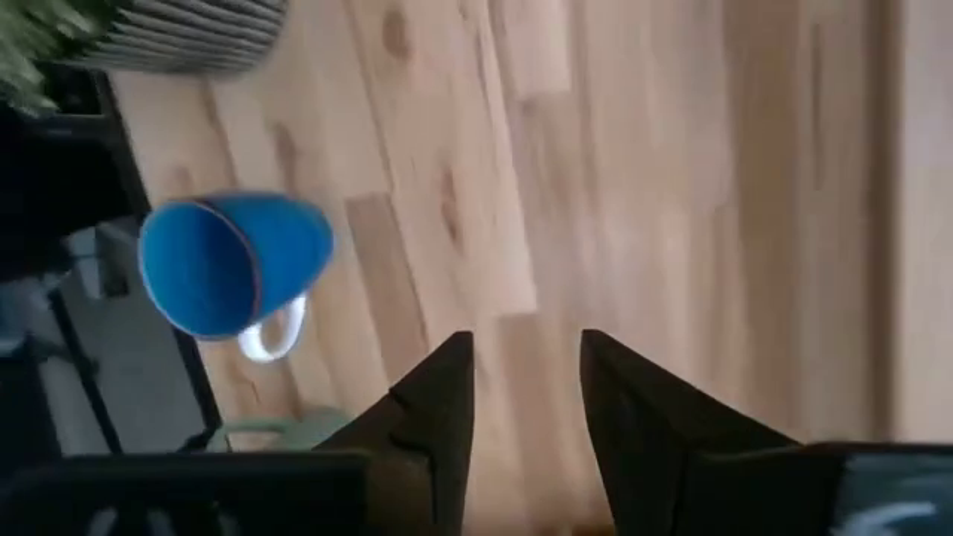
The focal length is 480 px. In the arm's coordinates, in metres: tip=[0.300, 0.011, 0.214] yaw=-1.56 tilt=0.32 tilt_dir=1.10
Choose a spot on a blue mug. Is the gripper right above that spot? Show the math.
Blue mug: pixel (270, 246)
Spot straight below the gripper: (596, 228)
Error right in the image ≈ -0.184 m
Error up in the image ≈ -0.007 m
Image right, in the arm's axes = (cos(yaw), sin(yaw)) = (cos(-1.56), sin(-1.56)) = (0.011, -1.000)
Image up, in the arm's axes = (-sin(yaw), cos(yaw)) = (1.000, 0.011)
Move = error right × image right + error up × image up = -0.184 × (0.011, -1.000) + (-0.007) × (1.000, 0.011) = (-0.009, 0.184) m
New position = tip + move = (0.300, 0.011) + (-0.009, 0.184) = (0.291, 0.195) m
Length of the move = √((-0.009)² + 0.184²) = 0.184 m
Lined up (within 0.02 m)? 0.184 ≥ 0.02, so no
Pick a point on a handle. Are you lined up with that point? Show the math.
Handle: pixel (262, 355)
Spot straight below the gripper: (596, 228)
Error right in the image ≈ -0.211 m
Error up in the image ≈ -0.086 m
Image right, in the arm's axes = (cos(yaw), sin(yaw)) = (cos(-1.56), sin(-1.56)) = (0.011, -1.000)
Image up, in the arm's axes = (-sin(yaw), cos(yaw)) = (1.000, 0.011)
Move = error right × image right + error up × image up = -0.211 × (0.011, -1.000) + (-0.086) × (1.000, 0.011) = (-0.088, 0.210) m
New position = tip + move = (0.300, 0.011) + (-0.088, 0.210) = (0.212, 0.221) m
Length of the move = √((-0.088)² + 0.210²) = 0.228 m
Lined up (within 0.02 m)? 0.228 ≥ 0.02, so no
